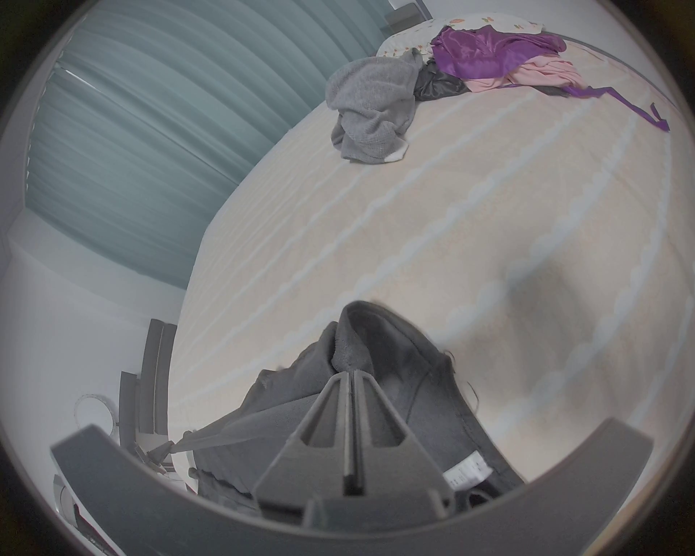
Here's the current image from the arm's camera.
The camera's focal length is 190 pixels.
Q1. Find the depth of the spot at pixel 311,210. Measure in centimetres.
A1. About 29.7cm.

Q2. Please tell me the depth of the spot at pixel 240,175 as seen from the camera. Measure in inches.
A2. About 47.4in.

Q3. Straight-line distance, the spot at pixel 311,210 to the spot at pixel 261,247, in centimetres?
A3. About 14.0cm.

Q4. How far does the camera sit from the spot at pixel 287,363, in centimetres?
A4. About 20.2cm.

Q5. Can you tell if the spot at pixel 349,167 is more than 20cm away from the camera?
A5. Yes.

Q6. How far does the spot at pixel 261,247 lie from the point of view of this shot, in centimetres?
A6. About 35.9cm.

